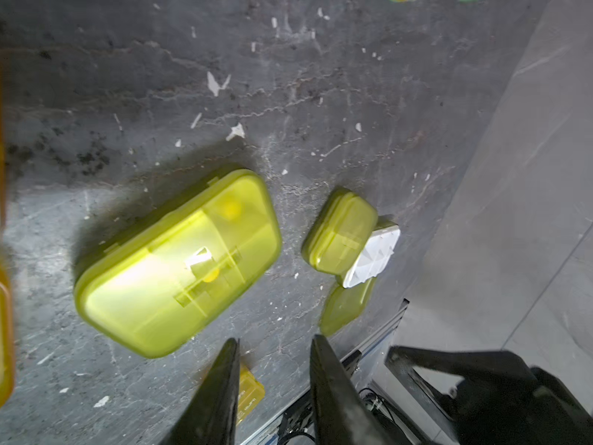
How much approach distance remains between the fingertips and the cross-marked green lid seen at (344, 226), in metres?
It's 0.12 m.
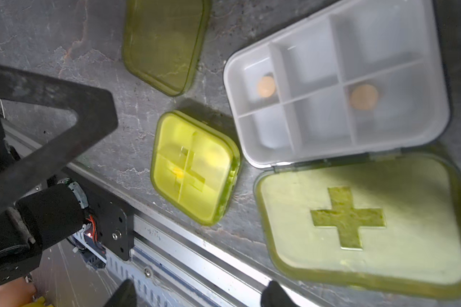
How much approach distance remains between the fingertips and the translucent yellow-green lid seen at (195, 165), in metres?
It's 0.09 m.
